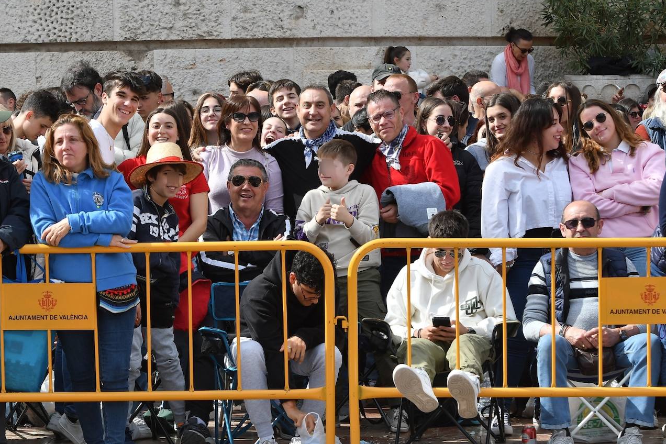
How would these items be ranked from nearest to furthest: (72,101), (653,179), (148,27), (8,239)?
(8,239), (653,179), (72,101), (148,27)

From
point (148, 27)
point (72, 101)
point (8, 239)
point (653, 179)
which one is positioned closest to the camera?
point (8, 239)

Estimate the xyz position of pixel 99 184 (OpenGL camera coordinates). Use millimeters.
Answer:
(-1239, 202, -10188)

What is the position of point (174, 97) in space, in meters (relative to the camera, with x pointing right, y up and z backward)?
(-1.61, 1.26, -19.48)

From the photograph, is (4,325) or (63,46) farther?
(63,46)

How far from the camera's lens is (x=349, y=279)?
33.2 ft

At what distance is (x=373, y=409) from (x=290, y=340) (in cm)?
246

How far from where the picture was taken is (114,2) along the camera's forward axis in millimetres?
19698

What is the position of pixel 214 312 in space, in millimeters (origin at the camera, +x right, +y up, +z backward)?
(-699, -538, -11361)

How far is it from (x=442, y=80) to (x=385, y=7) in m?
3.57

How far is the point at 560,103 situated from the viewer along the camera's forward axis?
46.4 feet

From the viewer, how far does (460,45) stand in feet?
65.8

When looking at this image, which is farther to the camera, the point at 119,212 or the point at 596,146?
the point at 596,146

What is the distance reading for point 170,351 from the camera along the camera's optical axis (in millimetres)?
11065

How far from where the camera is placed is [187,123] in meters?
13.5

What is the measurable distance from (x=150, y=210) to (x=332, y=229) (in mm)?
1476

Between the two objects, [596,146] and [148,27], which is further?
[148,27]

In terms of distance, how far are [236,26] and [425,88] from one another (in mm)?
2208

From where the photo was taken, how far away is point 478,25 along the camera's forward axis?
1996 cm

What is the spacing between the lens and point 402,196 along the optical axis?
1257 cm

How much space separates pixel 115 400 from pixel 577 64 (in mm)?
10149

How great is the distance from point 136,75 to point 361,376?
308 centimetres

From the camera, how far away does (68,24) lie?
774 inches
